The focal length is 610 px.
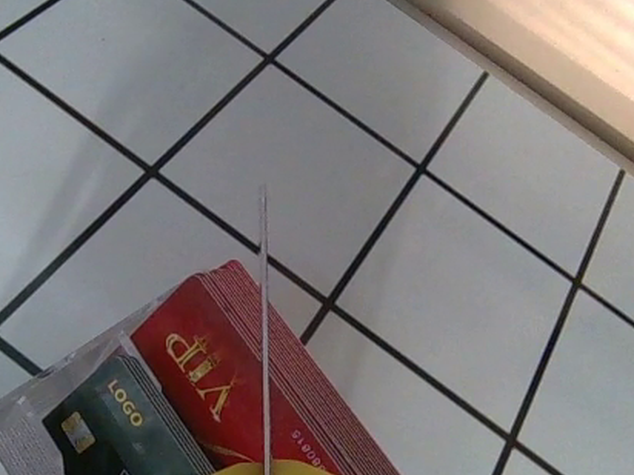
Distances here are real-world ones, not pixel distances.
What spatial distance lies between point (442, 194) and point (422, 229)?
2.8 cm

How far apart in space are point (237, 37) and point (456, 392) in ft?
0.70

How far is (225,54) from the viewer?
321mm

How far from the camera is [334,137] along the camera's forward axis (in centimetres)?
31.9

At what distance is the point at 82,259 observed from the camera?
24.2cm

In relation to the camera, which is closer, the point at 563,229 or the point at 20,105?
the point at 20,105

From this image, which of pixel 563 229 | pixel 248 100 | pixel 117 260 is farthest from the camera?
pixel 563 229

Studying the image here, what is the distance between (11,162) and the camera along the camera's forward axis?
0.25 m

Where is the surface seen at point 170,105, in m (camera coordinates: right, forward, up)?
(-0.072, 0.294, 0.064)

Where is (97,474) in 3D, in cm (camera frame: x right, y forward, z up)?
(-6.4, 17.0, -7.0)

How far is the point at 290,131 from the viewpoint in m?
0.31

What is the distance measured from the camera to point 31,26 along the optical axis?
287mm

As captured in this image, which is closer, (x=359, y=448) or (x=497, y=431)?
(x=359, y=448)

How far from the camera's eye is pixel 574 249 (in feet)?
1.11

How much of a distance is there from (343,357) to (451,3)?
256 mm

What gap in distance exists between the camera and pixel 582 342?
0.31 metres

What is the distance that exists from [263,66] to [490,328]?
176mm

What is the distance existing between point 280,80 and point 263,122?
0.103ft

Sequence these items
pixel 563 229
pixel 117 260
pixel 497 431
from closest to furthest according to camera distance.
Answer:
pixel 117 260 → pixel 497 431 → pixel 563 229

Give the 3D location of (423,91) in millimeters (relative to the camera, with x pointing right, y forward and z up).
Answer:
(60, 359, 83)

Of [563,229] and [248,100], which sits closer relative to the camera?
[248,100]

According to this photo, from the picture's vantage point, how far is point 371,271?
0.946 feet

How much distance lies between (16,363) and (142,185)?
0.10 metres
